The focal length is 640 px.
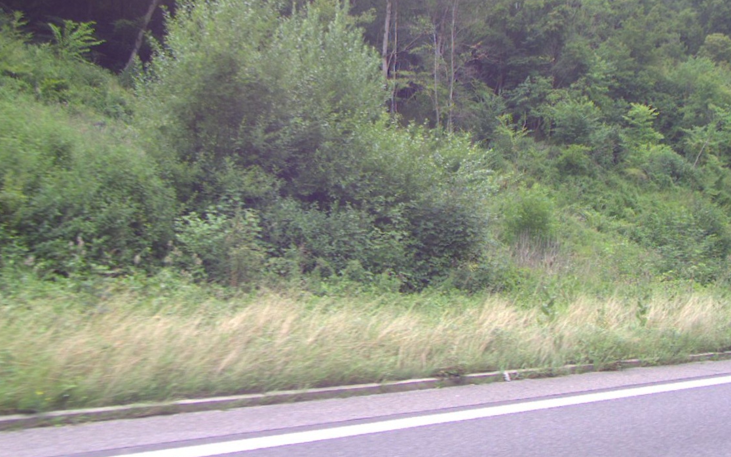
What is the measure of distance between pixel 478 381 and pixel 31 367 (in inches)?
220

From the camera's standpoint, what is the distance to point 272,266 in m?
12.3

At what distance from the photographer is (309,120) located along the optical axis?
53.2 feet

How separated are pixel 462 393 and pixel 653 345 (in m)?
5.60

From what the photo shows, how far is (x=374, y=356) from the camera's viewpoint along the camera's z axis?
833cm

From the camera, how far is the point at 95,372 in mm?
6147

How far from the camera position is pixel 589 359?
10.7m

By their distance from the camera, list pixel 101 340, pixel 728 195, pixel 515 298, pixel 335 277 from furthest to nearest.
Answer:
pixel 728 195
pixel 515 298
pixel 335 277
pixel 101 340

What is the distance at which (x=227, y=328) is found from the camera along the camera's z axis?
25.1 feet

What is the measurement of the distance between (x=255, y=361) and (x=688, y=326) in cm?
927

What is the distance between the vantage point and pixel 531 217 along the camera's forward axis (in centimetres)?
3108

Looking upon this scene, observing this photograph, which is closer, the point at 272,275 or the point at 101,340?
the point at 101,340

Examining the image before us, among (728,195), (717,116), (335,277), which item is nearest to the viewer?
(335,277)

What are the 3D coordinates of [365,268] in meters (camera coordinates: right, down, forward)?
(-0.03, 0.81, 13.48)

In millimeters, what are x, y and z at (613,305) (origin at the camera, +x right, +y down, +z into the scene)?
(5210, 1602, 14450)

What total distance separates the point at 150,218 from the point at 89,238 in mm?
1571

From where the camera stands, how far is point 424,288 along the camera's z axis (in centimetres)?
1358

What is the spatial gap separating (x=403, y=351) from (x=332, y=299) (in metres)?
2.87

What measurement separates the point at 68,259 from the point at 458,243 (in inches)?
368

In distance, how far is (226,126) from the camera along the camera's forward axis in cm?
1487

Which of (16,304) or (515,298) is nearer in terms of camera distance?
(16,304)

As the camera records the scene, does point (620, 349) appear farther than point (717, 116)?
No

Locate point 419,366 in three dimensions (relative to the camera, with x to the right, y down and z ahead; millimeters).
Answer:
(698, 1766, 8687)
